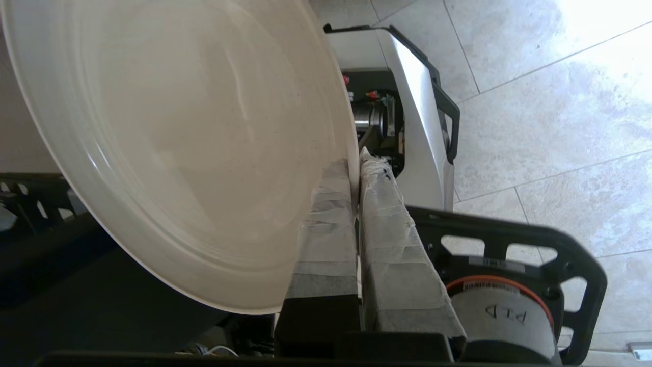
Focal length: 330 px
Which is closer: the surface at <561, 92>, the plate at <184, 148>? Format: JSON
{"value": "plate at <184, 148>"}

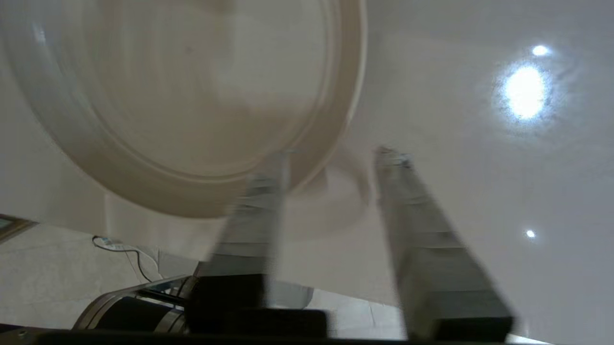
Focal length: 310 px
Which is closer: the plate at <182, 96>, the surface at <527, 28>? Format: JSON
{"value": "surface at <527, 28>"}

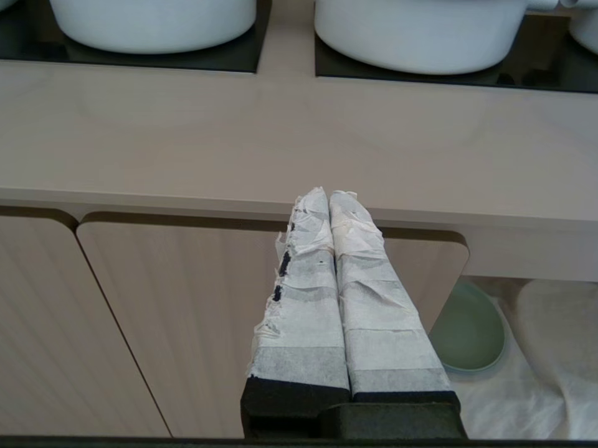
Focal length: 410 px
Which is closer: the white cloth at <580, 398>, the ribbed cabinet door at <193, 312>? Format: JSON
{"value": "ribbed cabinet door"}

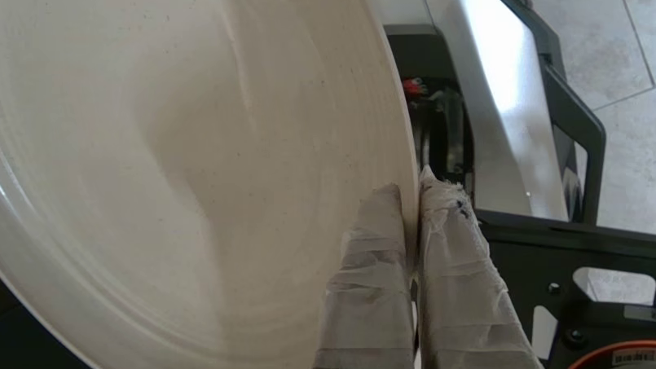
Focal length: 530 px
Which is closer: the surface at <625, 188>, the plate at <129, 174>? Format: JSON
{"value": "plate at <129, 174>"}

